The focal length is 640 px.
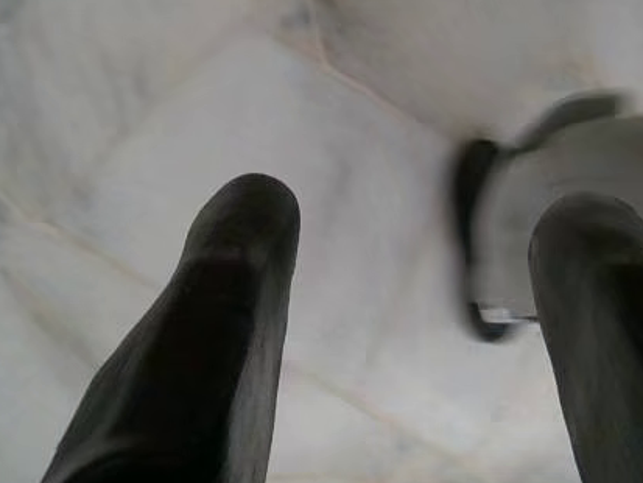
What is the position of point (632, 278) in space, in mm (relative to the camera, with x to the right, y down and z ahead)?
(36, 4, 72)

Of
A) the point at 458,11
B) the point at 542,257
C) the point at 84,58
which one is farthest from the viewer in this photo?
the point at 84,58

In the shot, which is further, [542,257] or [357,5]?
[357,5]

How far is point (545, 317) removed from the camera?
0.10 m

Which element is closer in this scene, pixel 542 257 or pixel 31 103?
pixel 542 257

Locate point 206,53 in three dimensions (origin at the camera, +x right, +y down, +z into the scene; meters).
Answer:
(-0.115, -0.188, 0.633)

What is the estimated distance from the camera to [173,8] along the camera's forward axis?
2.062 ft

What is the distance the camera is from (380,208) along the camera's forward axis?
63.7 centimetres

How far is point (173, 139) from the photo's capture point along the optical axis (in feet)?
2.15

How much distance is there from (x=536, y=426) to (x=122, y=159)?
20.14 inches

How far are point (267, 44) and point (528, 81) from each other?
0.853ft

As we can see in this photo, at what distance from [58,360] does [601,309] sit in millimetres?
738

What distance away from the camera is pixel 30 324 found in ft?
2.37

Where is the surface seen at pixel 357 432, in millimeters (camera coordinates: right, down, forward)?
(39, 202, 687)

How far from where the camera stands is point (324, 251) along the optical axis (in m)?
0.66

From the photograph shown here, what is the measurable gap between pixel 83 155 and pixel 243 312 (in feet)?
2.16

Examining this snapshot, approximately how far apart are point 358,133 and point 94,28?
0.948ft

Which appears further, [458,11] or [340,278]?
[340,278]

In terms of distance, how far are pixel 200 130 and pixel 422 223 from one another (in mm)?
245

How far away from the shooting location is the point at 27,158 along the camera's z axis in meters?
0.68

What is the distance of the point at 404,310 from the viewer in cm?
65.3

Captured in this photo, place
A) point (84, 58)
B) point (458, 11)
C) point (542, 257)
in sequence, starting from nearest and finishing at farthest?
point (542, 257), point (458, 11), point (84, 58)

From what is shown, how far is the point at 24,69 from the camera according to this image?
0.67 metres
